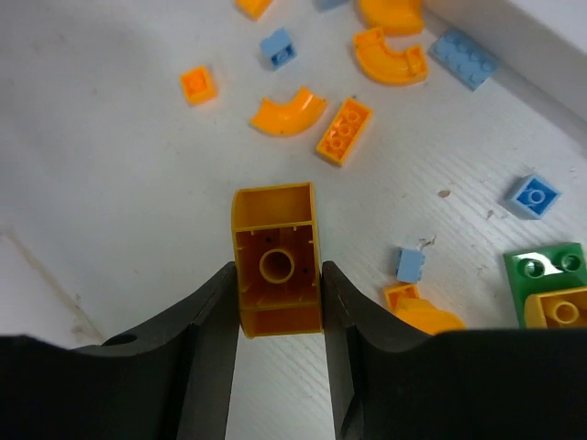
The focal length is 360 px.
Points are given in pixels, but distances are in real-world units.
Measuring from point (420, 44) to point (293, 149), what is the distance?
3.42 inches

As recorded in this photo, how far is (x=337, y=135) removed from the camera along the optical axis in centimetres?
19.2

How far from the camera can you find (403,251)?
177mm

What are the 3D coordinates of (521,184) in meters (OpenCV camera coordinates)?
(0.109, -0.018, 0.172)

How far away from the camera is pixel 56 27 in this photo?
234 millimetres

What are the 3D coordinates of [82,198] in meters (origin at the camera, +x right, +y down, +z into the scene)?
(-0.136, -0.015, 0.229)

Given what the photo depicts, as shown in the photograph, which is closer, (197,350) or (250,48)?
(197,350)

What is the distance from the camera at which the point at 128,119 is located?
223 millimetres

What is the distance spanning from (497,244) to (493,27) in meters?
0.103

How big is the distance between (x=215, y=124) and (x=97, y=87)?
85mm

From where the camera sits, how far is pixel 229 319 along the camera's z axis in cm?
11.3

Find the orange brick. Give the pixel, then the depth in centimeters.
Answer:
[276, 261], 13.8 centimeters

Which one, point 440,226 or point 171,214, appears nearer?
point 440,226

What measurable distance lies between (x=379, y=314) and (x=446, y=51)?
157 millimetres

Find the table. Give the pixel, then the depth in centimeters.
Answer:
[111,183], 22.5 centimeters

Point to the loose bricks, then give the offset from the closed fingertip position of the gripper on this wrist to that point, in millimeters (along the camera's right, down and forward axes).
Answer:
(289, 110), offset (2, -80, 47)

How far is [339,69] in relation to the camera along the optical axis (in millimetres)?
198

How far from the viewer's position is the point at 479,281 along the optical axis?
0.183 metres

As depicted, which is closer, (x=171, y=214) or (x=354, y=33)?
(x=354, y=33)

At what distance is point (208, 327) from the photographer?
8.7 centimetres
